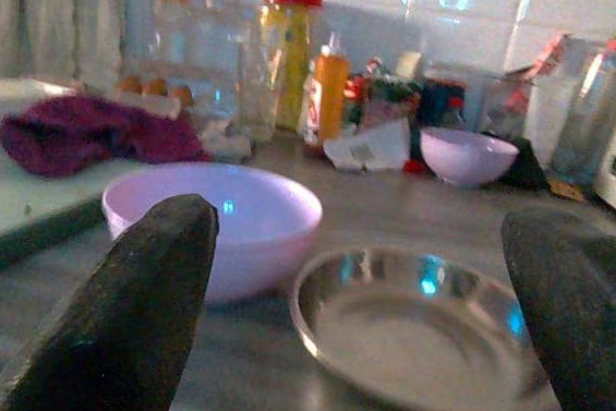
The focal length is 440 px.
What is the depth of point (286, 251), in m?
0.265
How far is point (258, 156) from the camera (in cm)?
66.0
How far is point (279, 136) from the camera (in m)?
0.780
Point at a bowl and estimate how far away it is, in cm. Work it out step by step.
Location: (446, 155)
Edges: (421, 150), (508, 167)
Span in pixels = √((508 − 421)² + (167 − 150)²) = 89 px
Physical span ≈ 12.2 cm
Depth = focal length × physical span / span in pixels = 440 × 12.2 / 89 = 60.3 cm
